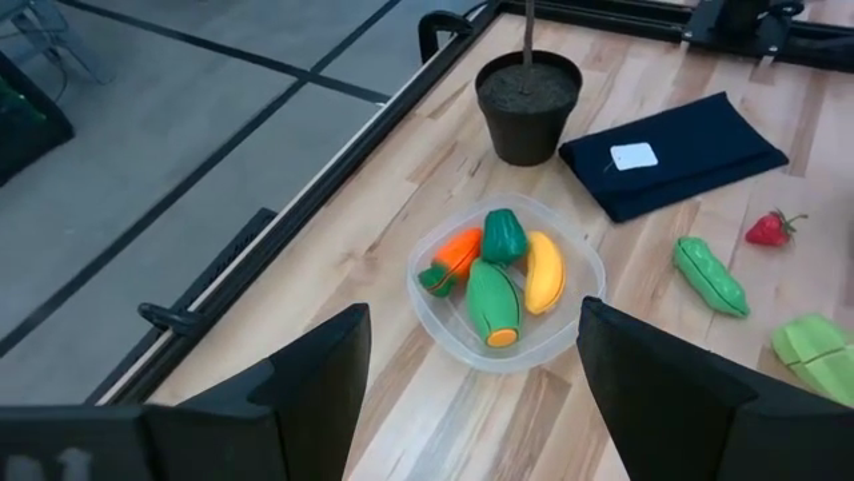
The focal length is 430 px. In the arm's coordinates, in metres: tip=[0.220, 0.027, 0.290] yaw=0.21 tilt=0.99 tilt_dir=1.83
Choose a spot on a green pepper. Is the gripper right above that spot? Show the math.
Green pepper: at (713, 282)
Spot straight below the gripper: below the picture
Offset right in the picture ≈ 0.237 m
Offset up in the picture ≈ 0.162 m
Picture right, in the arm's axes = (cos(yaw), sin(yaw)) = (cos(0.21), sin(0.21)) = (0.978, 0.208)
Picture up, in the arm's axes = (-sin(yaw), cos(yaw)) = (-0.208, 0.978)
Move = offset right × picture right + offset up × picture up = 0.237 × (0.978, 0.208) + 0.162 × (-0.208, 0.978) = (0.198, 0.208) m
Goal = tip + move = (0.220, 0.027) + (0.198, 0.208) = (0.418, 0.235) m
Length of the move = √(0.198² + 0.208²) = 0.287 m
Lined up (within 0.02 m)? 0.287 ≥ 0.02, so no
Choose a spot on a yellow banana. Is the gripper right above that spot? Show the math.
Yellow banana: at (547, 275)
Spot straight below the gripper: below the picture
Offset right in the picture ≈ 0.083 m
Offset up in the picture ≈ 0.177 m
Picture right, in the arm's axes = (cos(yaw), sin(yaw)) = (cos(0.21), sin(0.21)) = (0.978, 0.208)
Picture up, in the arm's axes = (-sin(yaw), cos(yaw)) = (-0.208, 0.978)
Move = offset right × picture right + offset up × picture up = 0.083 × (0.978, 0.208) + 0.177 × (-0.208, 0.978) = (0.044, 0.190) m
Goal = tip + move = (0.220, 0.027) + (0.044, 0.190) = (0.264, 0.217) m
Length of the move = √(0.044² + 0.190²) = 0.195 m
Lined up (within 0.02 m)? 0.195 ≥ 0.02, so no
